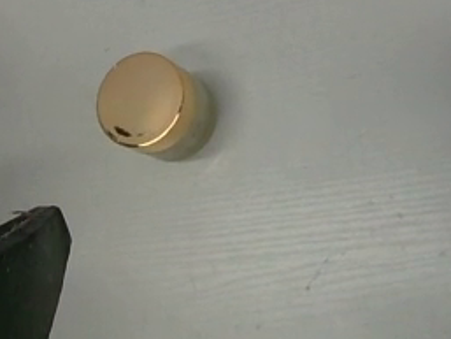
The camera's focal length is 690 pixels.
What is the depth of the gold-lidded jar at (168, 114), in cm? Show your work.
Physical size ≈ 6.8 cm
Opposite edges: (102, 81), (209, 134)
Size in pixels = √((209 - 102)² + (134 - 81)²) = 119 px
Depth = focal length × physical size / size in pixels = 690 × 6.8 / 119 = 39.4 cm
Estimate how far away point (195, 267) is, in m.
0.402
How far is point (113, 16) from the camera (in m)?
0.458
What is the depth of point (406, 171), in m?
0.374
